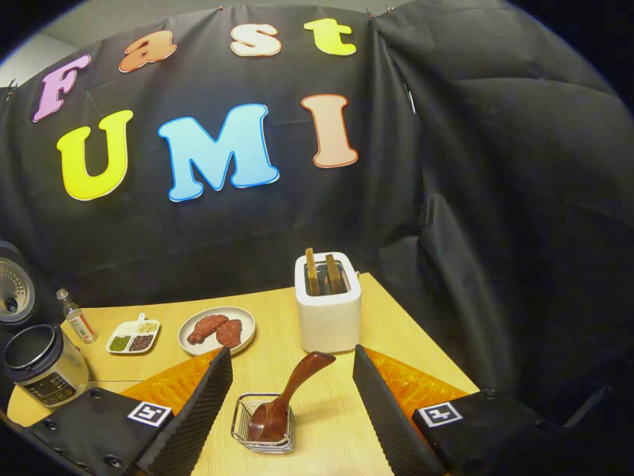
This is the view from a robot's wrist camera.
How long would a straight line from the small divided dish at (134, 337) to the white toaster at (329, 300) be? Use cm. No need to be exact. Answer: 56 cm.
Does the small divided dish at (134, 337) appear closer to the camera than the wooden spoon at (285, 398) in this picture? Reply YES or NO. Answer: NO.
Tell me the distance from the viewpoint to the white toaster at (329, 300). Use cm. No need to be exact. Answer: 44 cm.
Distance from camera to the spot at pixel (96, 201): does it exceed 100 cm? Reply YES or NO. Answer: NO.
For this photo, is the spot at pixel (417, 219) or the spot at pixel (204, 248) closer to the camera? Answer: The spot at pixel (204, 248).
Depth difference? the spot at pixel (131, 315) vs. the spot at pixel (202, 427). Use cm. No need to be exact. Answer: 57 cm.
How far does the wooden spoon at (285, 398) sit from the spot at pixel (202, 427)? Use cm. No need to be exact. Answer: 25 cm.
Going by depth from the camera, is the spot at pixel (97, 170) the nearer one relative to the spot at pixel (161, 393)? Reply YES or NO. Answer: NO.
